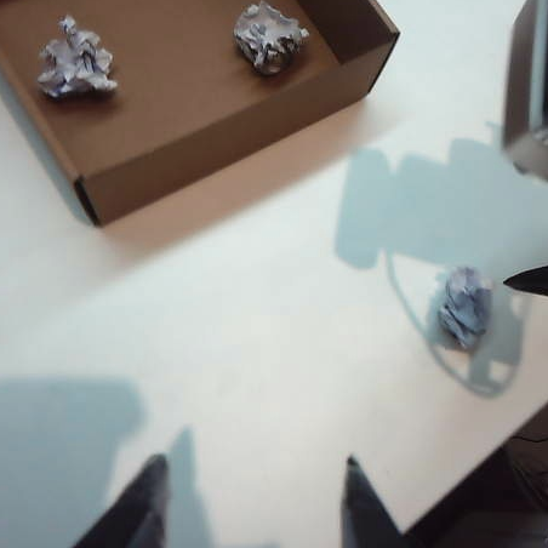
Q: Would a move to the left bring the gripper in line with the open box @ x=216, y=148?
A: yes
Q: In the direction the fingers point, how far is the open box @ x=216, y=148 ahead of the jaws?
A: Measured along the approach axis, the fingertips are short of the open box @ x=216, y=148 by 24.5 centimetres.
